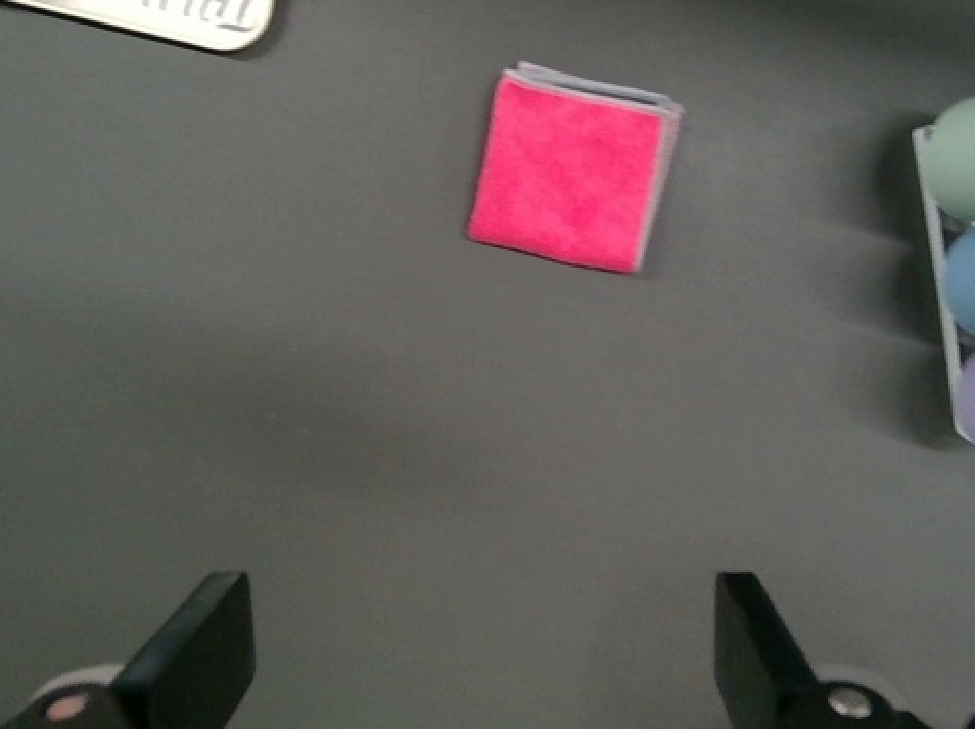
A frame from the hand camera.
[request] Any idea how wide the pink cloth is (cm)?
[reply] The pink cloth: about 12.0 cm.
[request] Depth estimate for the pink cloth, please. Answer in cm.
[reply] It's 53.0 cm away.
